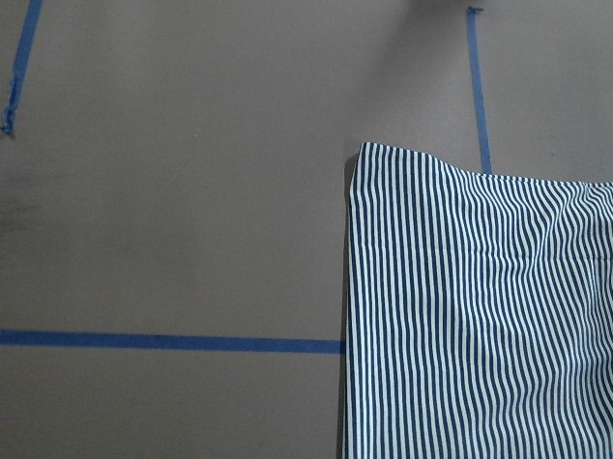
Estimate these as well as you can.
Need the closer of pixel (591, 98) and pixel (178, 224) to the camera. Answer: Pixel (178, 224).
Between pixel (178, 224) and pixel (577, 107), how far is it (inches)? Answer: 15.7 inches.
Calculate the distance from pixel (608, 391) to pixel (395, 163). I need it in inches. Answer: 10.0 inches.
Depth-wise, which is further back, pixel (577, 107) or pixel (55, 89)? Answer: Pixel (577, 107).
Which of these two is further from the camera: pixel (395, 163), pixel (3, 405)? Answer: Pixel (395, 163).
